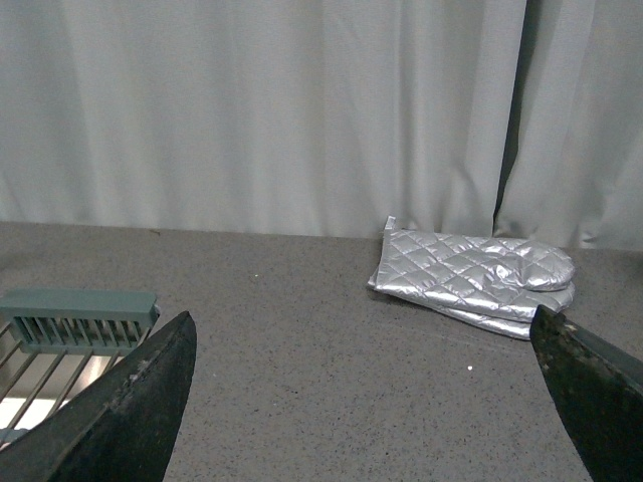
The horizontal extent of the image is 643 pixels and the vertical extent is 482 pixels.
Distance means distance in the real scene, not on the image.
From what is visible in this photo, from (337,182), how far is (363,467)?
389 mm

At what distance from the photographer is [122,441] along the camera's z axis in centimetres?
6.8

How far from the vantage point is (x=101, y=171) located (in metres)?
0.62

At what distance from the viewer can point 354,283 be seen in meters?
0.56

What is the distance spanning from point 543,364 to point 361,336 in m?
0.39

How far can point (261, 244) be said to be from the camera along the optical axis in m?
0.63

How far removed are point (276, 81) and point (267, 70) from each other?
1.8 centimetres

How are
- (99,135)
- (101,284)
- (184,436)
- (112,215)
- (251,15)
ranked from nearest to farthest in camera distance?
(184,436) → (251,15) → (101,284) → (99,135) → (112,215)

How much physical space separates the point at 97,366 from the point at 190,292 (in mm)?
135

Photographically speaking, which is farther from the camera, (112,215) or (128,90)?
(112,215)

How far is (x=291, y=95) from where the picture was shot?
0.54 m

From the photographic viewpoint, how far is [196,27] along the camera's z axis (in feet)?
1.66

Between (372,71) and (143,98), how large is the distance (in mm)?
318

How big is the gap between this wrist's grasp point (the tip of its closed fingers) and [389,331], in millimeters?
393

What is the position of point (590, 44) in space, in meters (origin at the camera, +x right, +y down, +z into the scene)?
(0.340, -0.256, 0.503)

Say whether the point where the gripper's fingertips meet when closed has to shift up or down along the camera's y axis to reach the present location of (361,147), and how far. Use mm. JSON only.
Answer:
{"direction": "up", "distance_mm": 161}

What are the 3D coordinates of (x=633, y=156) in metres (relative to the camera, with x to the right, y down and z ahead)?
(0.445, -0.130, 0.566)

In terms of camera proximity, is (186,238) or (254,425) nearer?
(254,425)

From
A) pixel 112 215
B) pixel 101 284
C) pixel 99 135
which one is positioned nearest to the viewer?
pixel 101 284

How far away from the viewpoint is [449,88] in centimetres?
53.0

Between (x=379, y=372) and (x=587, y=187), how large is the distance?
0.45m

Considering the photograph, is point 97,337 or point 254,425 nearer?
point 254,425

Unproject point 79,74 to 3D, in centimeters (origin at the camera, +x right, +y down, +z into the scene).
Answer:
(-33.0, -23.6, 54.3)

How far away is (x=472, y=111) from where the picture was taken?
53.1 centimetres

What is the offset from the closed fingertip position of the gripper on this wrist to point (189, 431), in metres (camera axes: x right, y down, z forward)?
(-0.131, 0.150, 0.263)

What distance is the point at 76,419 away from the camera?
64 millimetres

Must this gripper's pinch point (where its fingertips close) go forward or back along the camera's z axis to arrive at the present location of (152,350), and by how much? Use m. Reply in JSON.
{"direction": "back", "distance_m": 0.021}
